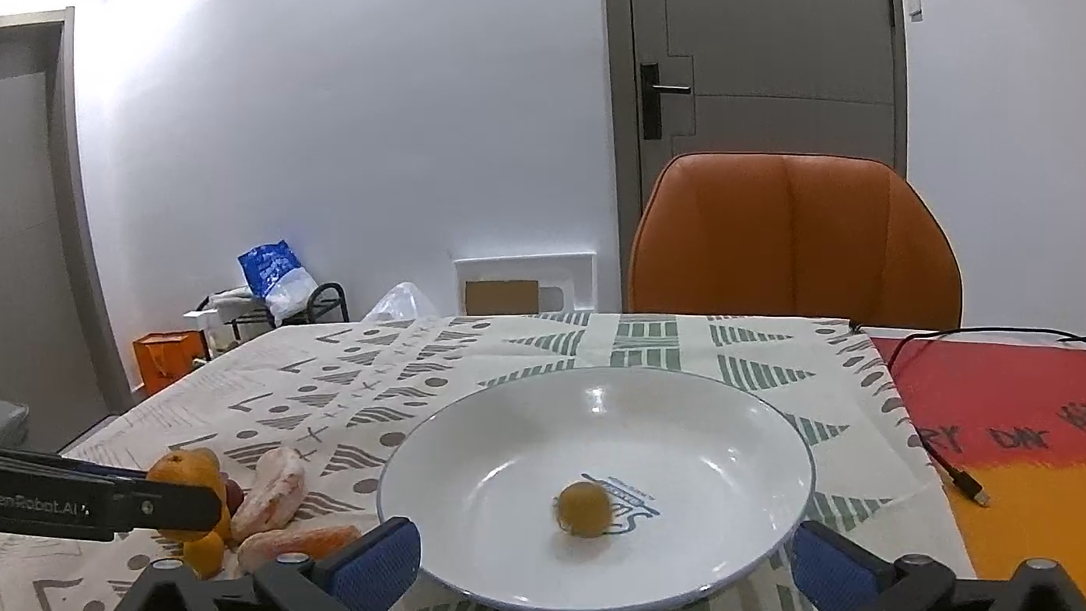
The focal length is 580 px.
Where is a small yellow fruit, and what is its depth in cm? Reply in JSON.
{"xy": [583, 507], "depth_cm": 26.7}
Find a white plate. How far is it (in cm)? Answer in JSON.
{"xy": [704, 472], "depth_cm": 30.7}
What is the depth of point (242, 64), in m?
1.634
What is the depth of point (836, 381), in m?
0.408
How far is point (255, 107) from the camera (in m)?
1.705
